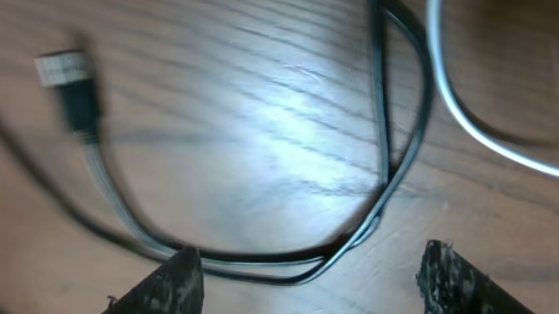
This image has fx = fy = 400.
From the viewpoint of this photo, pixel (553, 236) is 5.8 in away.
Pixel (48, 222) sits 9.0 in from the camera.
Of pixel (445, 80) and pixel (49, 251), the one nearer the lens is pixel (445, 80).
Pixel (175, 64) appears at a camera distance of 6.2 in.
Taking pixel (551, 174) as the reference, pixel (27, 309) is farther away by 5.8 in.
